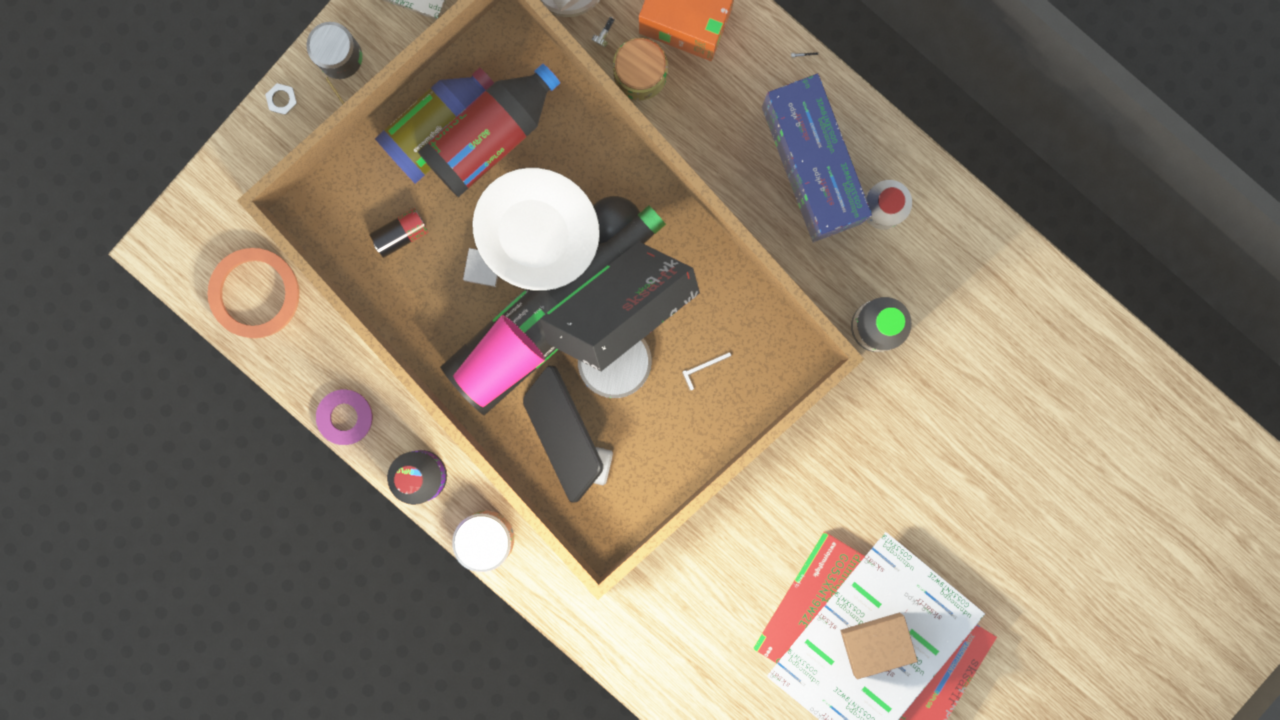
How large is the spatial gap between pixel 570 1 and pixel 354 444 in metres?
0.576

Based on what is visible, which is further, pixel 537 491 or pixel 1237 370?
pixel 1237 370

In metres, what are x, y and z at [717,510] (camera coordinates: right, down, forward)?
(0.090, 0.175, 3.979)

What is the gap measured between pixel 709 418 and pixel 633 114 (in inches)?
15.28

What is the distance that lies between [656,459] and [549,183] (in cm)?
34.8

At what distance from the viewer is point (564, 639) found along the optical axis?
397.7 cm

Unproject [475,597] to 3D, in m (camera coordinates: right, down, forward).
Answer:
(-0.224, 0.323, 4.655)

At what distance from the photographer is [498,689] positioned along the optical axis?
465.4 cm

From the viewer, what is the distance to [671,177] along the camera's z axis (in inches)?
156.76

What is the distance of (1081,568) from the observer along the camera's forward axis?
3978 millimetres

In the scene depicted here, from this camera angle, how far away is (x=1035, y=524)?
3979mm

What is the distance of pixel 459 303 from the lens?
3.980m

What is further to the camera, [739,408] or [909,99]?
[909,99]

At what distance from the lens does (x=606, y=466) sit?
155.65 inches

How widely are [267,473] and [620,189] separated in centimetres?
90.3

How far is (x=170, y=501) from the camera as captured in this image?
4.657m
